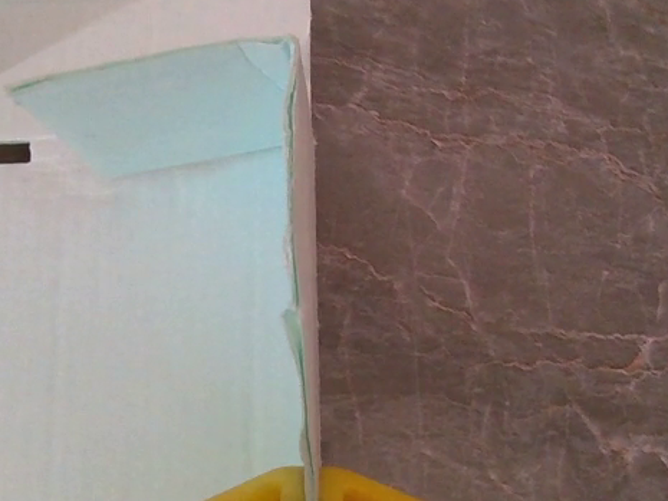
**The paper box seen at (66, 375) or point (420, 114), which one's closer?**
The paper box seen at (66, 375), it seems.

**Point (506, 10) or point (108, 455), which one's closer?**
Point (108, 455), it seems.

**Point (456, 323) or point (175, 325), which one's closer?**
Point (175, 325), it seems.

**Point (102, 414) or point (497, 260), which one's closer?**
Point (102, 414), it seems.

